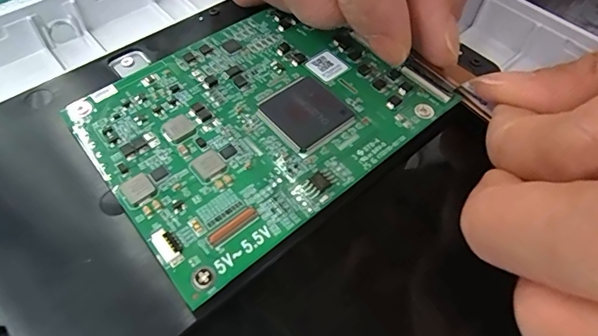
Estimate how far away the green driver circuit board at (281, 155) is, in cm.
12.3
